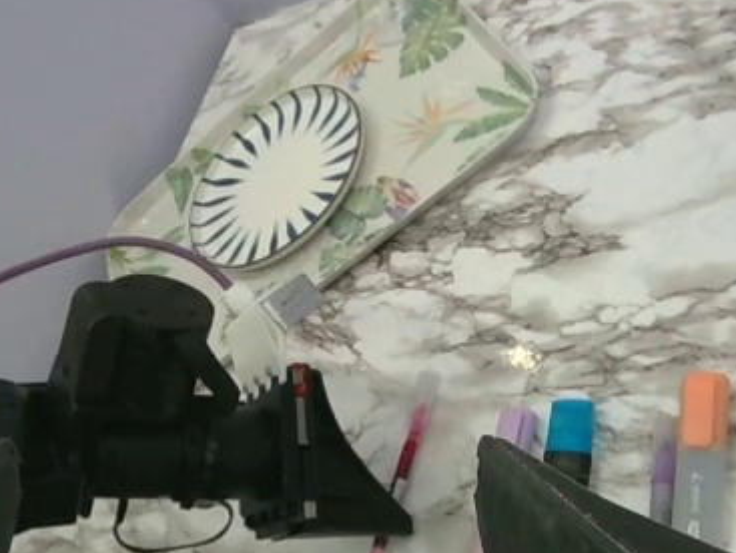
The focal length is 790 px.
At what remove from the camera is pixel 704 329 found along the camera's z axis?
1.552 feet

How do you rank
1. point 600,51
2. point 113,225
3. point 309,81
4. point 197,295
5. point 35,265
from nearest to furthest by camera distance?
point 197,295 → point 600,51 → point 35,265 → point 309,81 → point 113,225

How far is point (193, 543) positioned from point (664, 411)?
363 mm

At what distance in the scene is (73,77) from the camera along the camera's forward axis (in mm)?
851

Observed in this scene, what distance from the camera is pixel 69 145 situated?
33.32 inches

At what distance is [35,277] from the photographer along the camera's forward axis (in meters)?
0.810

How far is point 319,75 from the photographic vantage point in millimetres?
825

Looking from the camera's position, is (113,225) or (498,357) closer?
(498,357)

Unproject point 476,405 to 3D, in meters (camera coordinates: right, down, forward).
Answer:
(0.071, 0.086, 0.529)

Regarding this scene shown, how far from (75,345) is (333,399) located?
10.57 inches

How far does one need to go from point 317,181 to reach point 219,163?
0.150 meters

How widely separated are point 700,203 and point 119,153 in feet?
2.052

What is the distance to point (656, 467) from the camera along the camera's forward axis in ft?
1.452

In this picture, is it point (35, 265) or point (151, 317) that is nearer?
point (151, 317)

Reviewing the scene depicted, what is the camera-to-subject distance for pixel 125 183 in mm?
902

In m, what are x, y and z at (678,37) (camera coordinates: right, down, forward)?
(0.216, -0.166, 0.598)

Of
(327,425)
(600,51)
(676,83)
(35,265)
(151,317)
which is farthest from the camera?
(35,265)

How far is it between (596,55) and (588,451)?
321mm

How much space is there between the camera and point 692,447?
0.425m

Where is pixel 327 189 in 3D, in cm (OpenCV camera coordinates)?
(-3.6, -7.5, 70.2)

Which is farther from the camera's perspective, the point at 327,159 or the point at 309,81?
the point at 309,81

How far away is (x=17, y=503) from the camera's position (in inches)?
5.46

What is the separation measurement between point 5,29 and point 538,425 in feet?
2.160
